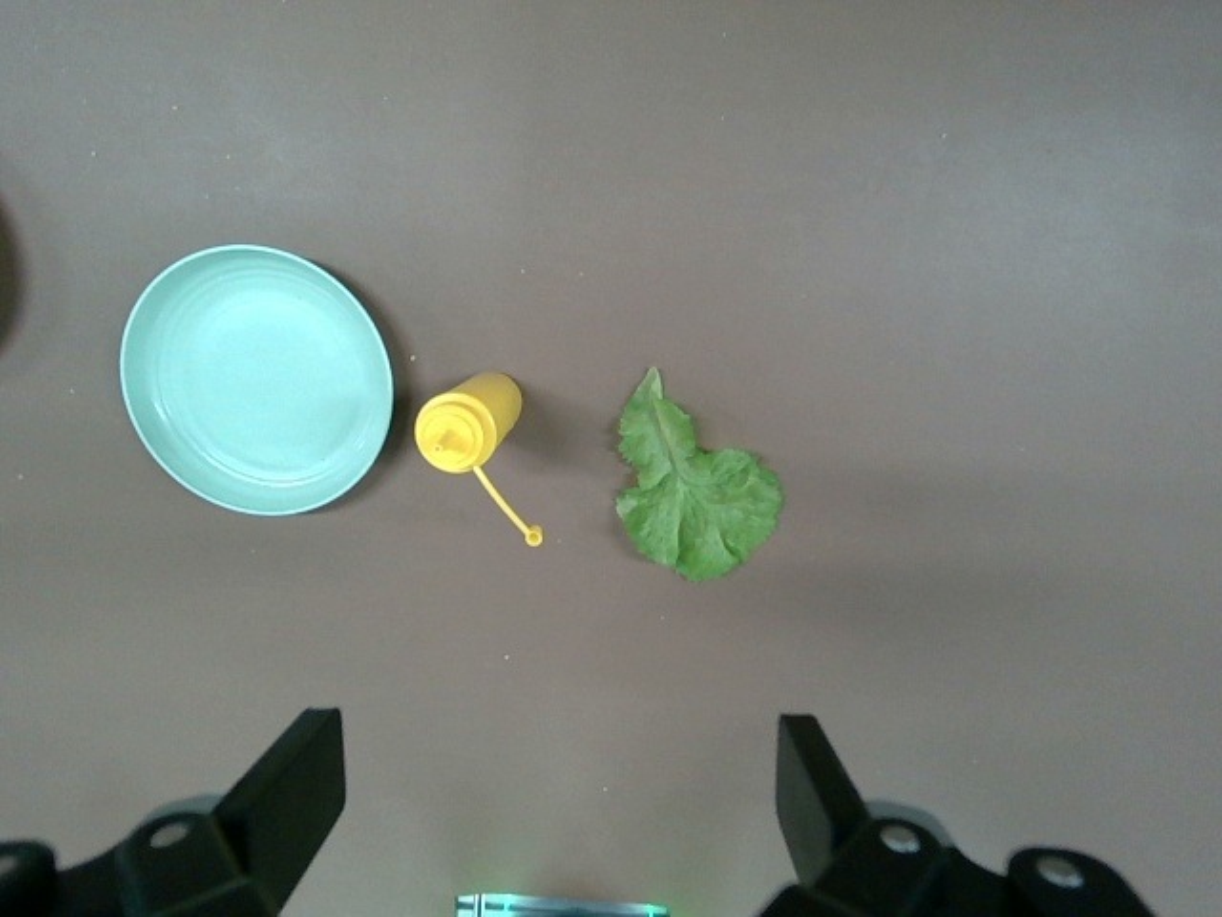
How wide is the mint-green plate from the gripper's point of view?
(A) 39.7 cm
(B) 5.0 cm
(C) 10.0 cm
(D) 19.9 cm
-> (D) 19.9 cm
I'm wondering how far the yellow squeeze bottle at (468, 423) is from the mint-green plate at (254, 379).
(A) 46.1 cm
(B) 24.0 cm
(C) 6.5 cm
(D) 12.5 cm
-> (B) 24.0 cm
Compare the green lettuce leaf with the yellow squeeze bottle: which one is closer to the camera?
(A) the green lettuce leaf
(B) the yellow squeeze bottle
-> (B) the yellow squeeze bottle
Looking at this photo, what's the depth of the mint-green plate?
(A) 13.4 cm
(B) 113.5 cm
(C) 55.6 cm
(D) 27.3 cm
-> (C) 55.6 cm
